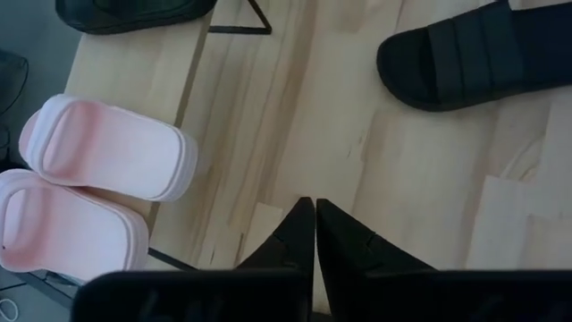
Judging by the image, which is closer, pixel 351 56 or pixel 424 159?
pixel 424 159

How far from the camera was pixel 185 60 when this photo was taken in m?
0.316

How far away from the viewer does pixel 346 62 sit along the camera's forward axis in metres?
0.409

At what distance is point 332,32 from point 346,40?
0.087 ft

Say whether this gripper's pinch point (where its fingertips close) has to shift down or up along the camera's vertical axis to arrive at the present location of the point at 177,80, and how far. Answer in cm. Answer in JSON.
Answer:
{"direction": "up", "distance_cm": 11.1}

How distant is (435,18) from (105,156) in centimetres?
43.4

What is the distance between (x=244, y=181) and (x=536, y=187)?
1.185 feet

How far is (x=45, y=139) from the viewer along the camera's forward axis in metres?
0.292

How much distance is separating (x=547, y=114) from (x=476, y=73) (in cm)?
10.6

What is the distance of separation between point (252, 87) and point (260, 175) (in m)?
0.141

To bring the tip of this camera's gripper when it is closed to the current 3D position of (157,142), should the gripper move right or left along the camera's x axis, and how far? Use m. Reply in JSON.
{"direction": "left", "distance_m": 0.133}

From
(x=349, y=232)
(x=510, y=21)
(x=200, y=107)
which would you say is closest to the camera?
(x=349, y=232)

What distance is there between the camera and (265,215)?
41.7 centimetres

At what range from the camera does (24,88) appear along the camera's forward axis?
6.321 feet

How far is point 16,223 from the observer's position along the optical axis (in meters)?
0.299

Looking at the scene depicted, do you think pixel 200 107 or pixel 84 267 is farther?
pixel 200 107

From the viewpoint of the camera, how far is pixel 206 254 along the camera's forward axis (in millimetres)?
440

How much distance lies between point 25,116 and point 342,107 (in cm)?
233.6

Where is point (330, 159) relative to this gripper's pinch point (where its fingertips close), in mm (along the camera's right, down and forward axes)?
(48, -24, 288)

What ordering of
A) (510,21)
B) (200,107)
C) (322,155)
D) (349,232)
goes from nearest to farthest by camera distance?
1. (349,232)
2. (510,21)
3. (322,155)
4. (200,107)

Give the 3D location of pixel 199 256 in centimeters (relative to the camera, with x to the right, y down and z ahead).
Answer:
(-13.6, 14.2, 44.3)

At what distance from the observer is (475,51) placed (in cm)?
30.1

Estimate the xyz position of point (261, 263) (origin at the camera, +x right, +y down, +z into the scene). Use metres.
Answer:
(-0.006, 0.021, 0.061)

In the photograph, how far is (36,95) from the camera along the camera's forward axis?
1.875 m

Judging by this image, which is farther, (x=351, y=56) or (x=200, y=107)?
(x=200, y=107)

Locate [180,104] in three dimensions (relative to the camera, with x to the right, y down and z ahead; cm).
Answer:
(-11.7, -6.4, 31.2)

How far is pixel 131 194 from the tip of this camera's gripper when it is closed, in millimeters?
238
